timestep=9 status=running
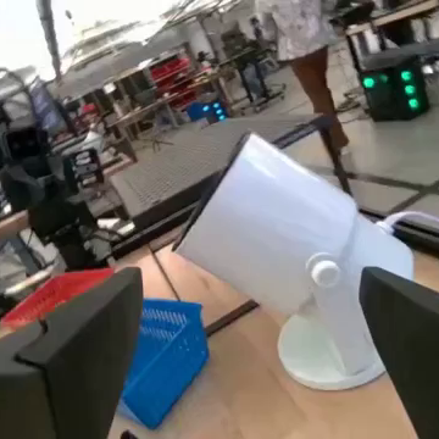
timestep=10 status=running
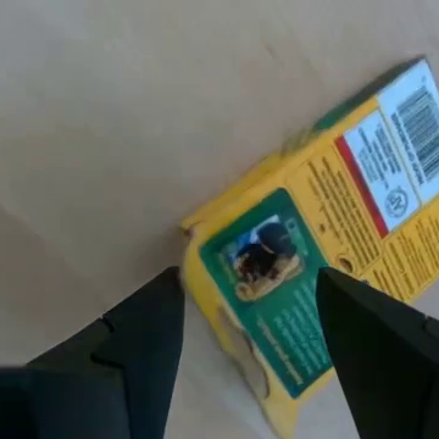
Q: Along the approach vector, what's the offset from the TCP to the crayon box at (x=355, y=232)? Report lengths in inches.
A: around 0.9 inches
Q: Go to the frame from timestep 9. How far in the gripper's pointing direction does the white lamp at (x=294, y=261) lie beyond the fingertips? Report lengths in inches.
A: around 5.1 inches
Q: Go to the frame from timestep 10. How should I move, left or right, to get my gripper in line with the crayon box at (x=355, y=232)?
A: right
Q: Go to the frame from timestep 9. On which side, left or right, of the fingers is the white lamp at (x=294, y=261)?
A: right
